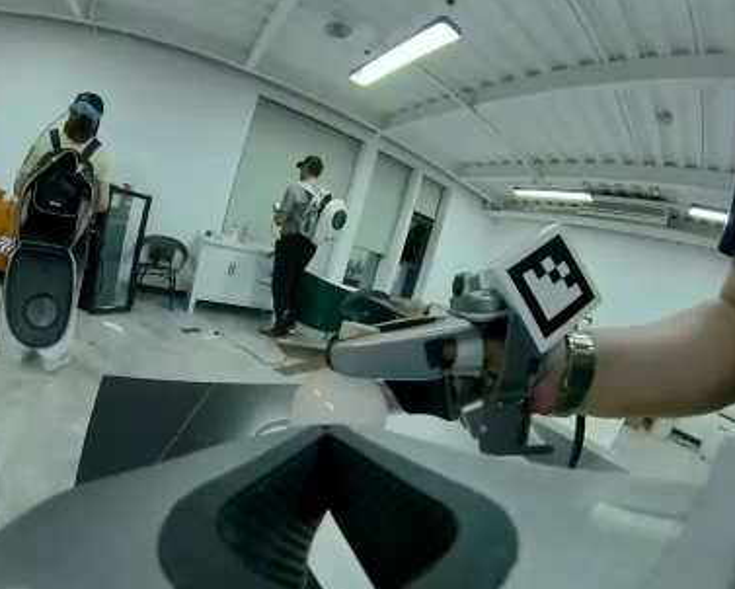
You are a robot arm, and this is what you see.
Tell me the distance between the camera and the spot at pixel (581, 242).
[a] 4.25 metres
[b] 28.80 metres
[c] 15.22 metres
[d] 8.04 metres
a
Which is nearer to us in this shot, the counter near (162, 422) or the spot at pixel (330, 416)?
[a] the spot at pixel (330, 416)
[b] the counter near (162, 422)
a
Next, the distance between the counter near (162, 422) and the bottle near (334, 398).
[a] 0.38 metres
[b] 0.23 metres
b
Which one is farther, camera-wise: the bottle near (334, 398) or the spot at pixel (133, 320)?
[a] the bottle near (334, 398)
[b] the spot at pixel (133, 320)
b
Range to the spot at pixel (295, 192)?
[a] 4.56 metres
[b] 2.48 metres
b
